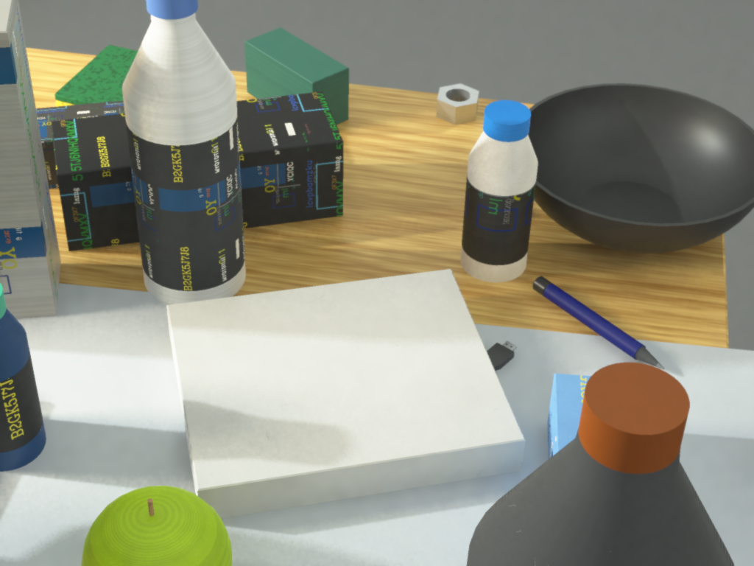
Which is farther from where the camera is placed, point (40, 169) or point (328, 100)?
point (328, 100)

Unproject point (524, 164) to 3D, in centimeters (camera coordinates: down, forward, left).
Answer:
(-7.7, 86.5, -9.6)

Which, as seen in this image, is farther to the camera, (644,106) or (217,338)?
(644,106)

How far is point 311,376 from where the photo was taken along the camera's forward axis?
0.800 meters

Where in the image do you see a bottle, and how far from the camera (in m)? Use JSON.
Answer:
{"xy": [185, 160], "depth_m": 0.815}

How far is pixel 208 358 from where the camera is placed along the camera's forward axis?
0.811 m

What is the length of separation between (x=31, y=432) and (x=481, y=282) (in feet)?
1.055

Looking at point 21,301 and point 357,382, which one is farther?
point 21,301

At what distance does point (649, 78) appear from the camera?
9.201ft

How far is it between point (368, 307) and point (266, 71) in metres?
0.297

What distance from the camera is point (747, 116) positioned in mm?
2694

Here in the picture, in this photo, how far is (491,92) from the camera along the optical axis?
2747 mm

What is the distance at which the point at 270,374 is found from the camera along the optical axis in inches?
31.54

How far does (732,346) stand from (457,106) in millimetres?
1223

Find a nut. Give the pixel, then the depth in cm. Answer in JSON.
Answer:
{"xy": [457, 104], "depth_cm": 106.6}

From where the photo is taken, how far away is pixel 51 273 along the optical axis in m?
0.867

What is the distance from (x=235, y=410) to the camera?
77.7cm

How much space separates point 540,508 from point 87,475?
428 mm

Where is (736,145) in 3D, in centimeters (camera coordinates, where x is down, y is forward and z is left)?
(-10.1, 98.3, -26.5)
